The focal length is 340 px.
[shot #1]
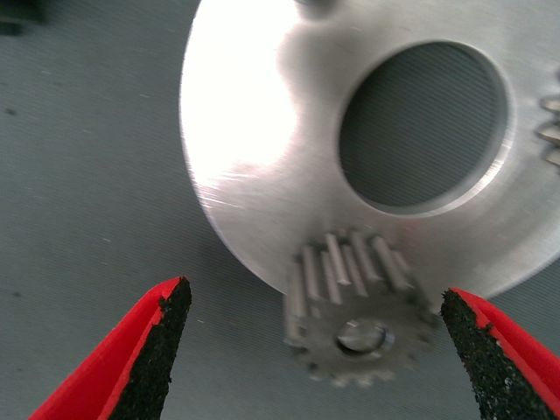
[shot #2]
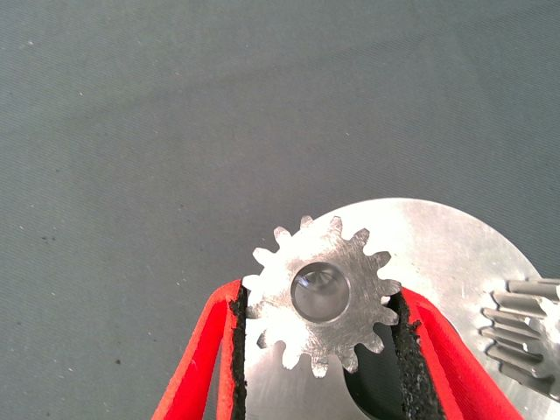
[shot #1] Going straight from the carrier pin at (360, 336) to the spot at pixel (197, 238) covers 6.1 centimetres.
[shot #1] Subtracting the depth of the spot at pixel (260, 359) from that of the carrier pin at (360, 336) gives -4.7 centimetres.
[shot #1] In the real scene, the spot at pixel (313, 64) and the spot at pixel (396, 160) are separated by 3.9 centimetres, point to point.
